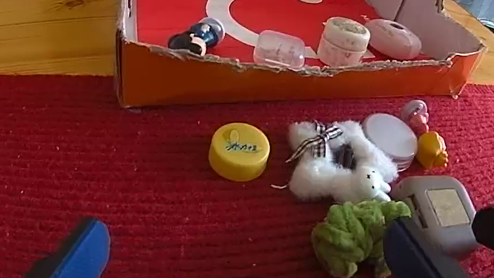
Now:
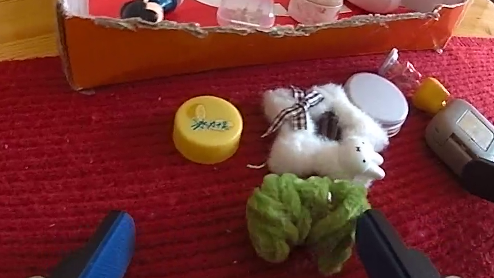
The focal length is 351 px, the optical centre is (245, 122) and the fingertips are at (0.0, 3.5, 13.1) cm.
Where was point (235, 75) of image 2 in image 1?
[266, 107]
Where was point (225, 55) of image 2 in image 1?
[258, 89]
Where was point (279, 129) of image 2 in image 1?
[301, 156]
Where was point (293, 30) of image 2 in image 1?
[319, 70]
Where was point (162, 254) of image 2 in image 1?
[191, 253]
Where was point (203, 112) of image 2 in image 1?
[236, 136]
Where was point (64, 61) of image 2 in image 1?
[117, 81]
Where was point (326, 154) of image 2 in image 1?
[340, 180]
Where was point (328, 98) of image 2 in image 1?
[346, 132]
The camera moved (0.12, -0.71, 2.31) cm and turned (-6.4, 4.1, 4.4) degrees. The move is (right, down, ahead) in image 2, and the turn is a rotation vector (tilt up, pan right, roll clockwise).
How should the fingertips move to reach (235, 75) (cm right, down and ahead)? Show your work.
In image 1: (266, 107)
Lens distortion: small
Without the rotation = (266, 107) rotated by (6.4, -4.1, -4.4) degrees = (238, 67)
Parallax in y = 67 − 75 = -8 px, too small to triangulate
Depth by eye ≈ 18.8 cm
Right of the camera = (x − centre x) × depth ÷ focal length = (235 − 245) × 18.8 ÷ 351 = -0.5 cm
Down from the camera = (y − centre y) × depth ÷ focal length = (75 − 122) × 18.8 ÷ 351 = -2.5 cm
Offset = (right, down, depth) − fingertips = (-0.5, -2.5, 18.8) − (0.0, 3.5, 13.1) = (-0.5, -6.0, 5.7) cm
If I closed now, would that point be between the fingertips? no
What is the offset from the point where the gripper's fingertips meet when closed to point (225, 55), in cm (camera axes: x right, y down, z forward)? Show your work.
In image 1: (258, 89)
Lens distortion: small
Without the rotation = (258, 89) rotated by (6.4, -4.1, -4.4) degrees = (229, 49)
Parallax in y = 49 − 55 = -6 px, too small to triangulate
Depth by eye ≈ 17.2 cm
Right of the camera = (x − centre x) × depth ÷ focal length = (225 − 245) × 17.2 ÷ 351 = -1.0 cm
Down from the camera = (y − centre y) × depth ÷ focal length = (55 − 122) × 17.2 ÷ 351 = -3.3 cm
Offset = (right, down, depth) − fingertips = (-1.0, -3.3, 17.2) − (0.0, 3.5, 13.1) = (-1.0, -6.8, 4.1) cm
If I closed now, would that point be between the fingertips? no
